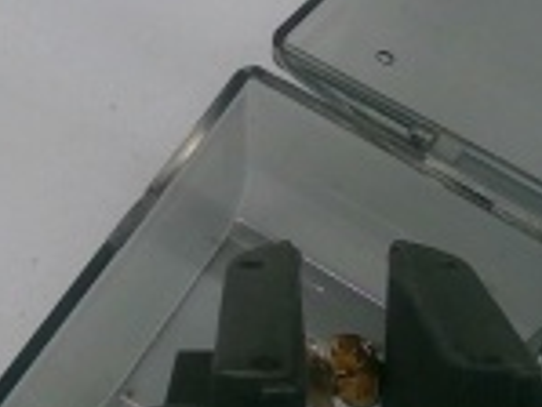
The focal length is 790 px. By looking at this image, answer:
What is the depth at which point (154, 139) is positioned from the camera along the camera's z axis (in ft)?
0.544

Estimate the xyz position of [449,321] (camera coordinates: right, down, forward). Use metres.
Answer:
(0.016, 0.011, 0.073)

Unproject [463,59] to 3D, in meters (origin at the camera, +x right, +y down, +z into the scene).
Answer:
(0.042, -0.031, 0.178)

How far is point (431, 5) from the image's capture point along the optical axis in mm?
183

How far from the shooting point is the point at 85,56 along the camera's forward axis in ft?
0.570

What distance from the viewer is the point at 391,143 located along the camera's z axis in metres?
0.118

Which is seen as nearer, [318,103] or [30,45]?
[318,103]

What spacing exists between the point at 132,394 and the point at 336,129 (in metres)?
0.060

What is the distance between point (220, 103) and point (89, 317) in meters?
0.036

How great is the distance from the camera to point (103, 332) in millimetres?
119

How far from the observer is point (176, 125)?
0.549 ft

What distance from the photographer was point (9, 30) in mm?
176

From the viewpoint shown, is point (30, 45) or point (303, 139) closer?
point (303, 139)

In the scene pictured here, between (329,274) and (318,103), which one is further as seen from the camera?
(329,274)

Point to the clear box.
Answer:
(89, 314)

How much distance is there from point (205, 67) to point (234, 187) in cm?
4.2

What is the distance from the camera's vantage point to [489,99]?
0.568 ft
